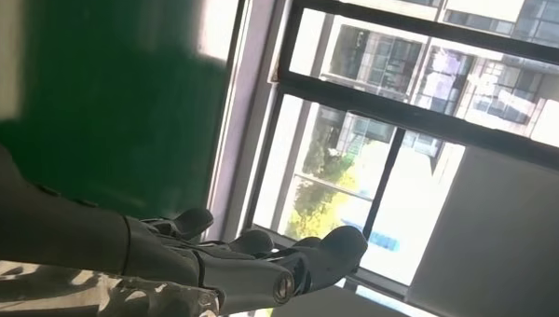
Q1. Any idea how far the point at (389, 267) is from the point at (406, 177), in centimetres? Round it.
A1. 69

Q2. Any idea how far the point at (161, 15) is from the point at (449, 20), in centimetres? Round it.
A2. 241

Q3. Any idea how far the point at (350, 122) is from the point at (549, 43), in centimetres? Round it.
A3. 126

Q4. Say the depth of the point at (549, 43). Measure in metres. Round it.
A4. 2.39

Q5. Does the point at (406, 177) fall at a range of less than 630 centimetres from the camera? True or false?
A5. true

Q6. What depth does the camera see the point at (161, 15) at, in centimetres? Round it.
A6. 57

